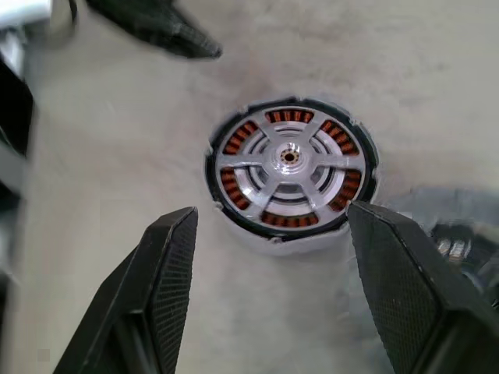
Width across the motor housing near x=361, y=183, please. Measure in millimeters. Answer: around 95 millimeters
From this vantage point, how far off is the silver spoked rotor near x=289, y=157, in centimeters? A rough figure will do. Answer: around 18 centimeters
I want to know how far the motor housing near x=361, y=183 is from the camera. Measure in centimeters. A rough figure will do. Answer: around 16 centimeters
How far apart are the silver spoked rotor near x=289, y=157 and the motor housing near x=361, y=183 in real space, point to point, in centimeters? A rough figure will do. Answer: around 4 centimeters
